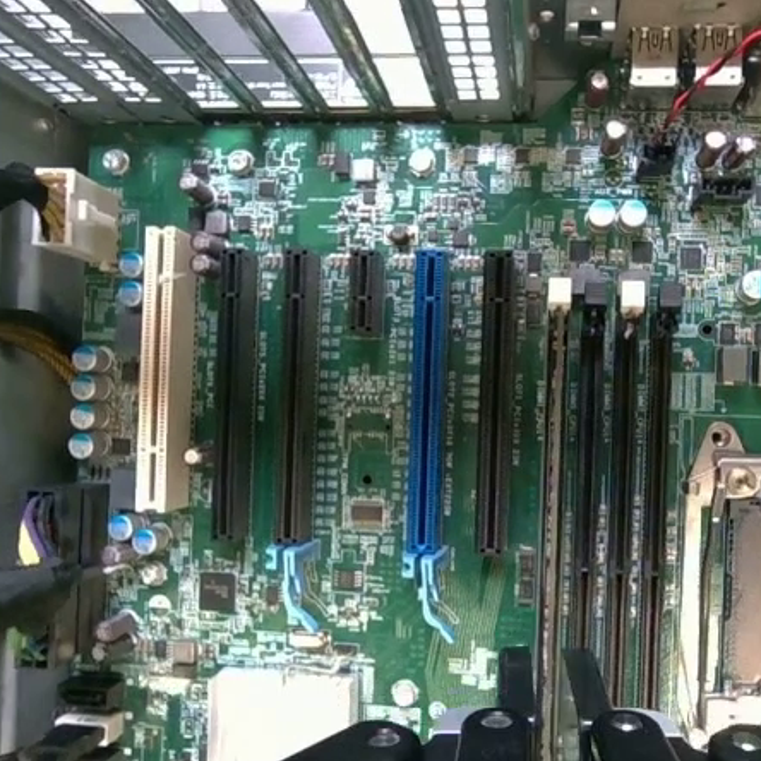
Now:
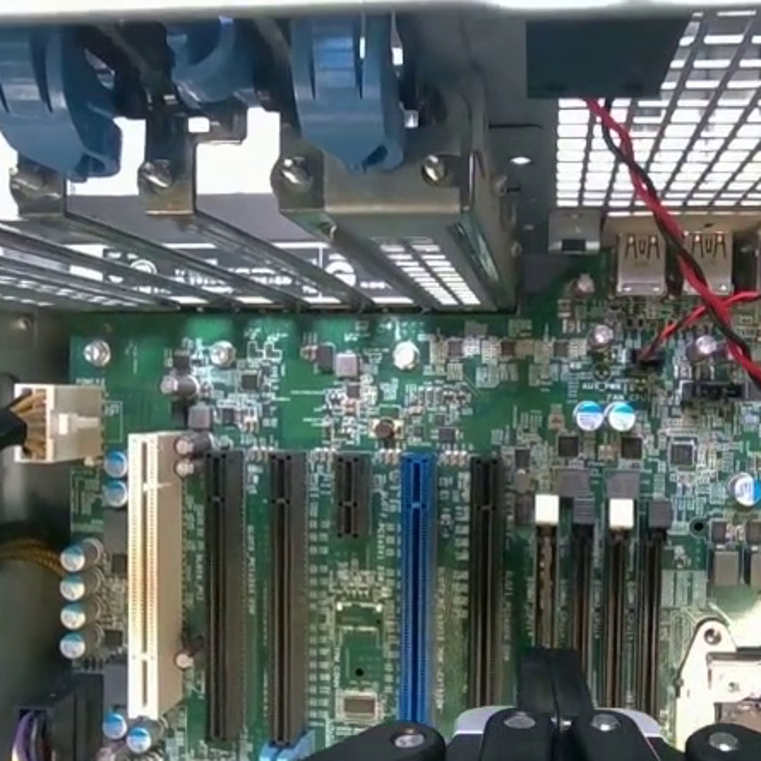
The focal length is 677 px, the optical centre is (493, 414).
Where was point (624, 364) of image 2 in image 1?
[635, 169]
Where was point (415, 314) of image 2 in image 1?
[432, 123]
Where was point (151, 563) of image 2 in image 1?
[164, 354]
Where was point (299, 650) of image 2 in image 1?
[307, 453]
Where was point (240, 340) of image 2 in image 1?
[259, 149]
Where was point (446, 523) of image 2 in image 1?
[458, 327]
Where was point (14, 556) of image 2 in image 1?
[27, 346]
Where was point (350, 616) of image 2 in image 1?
[359, 422]
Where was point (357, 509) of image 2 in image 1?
[371, 303]
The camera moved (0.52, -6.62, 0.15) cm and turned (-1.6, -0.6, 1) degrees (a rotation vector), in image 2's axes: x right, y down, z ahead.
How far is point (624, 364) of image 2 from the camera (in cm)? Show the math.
In image 1: (635, 169)
Lens distortion: small
Corrected for the turn = (635, 169) rotated by (1.6, 0.6, -1) degrees = (639, 144)
Disparity in y = 144 - 364 = -220 px
Pixels from centre = 144 - 414 = -270 px
Depth = (focal length × move down - pixels from centre × move ahead) / disparity = (677 × (-6.62) - (-270) × 0.15) / (-220) = (-4481.74 - (-40.5)) / (-220) = -4441.24 / (-220) = 20.2 cm
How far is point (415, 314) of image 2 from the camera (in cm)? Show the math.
In image 1: (432, 123)
Lens distortion: small
Corrected for the turn = (432, 123) rotated by (1.6, 0.6, -1) degrees = (433, 102)
Disparity in y = 102 - 314 = -212 px
Pixels from centre = 102 - 414 = -312 px
Depth = (focal length × move down - pixels from centre × move ahead) / disparity = (677 × (-6.62) - (-312) × 0.15) / (-212) = (-4481.74 - (-46.8)) / (-212) = -4434.94 / (-212) = 20.9 cm
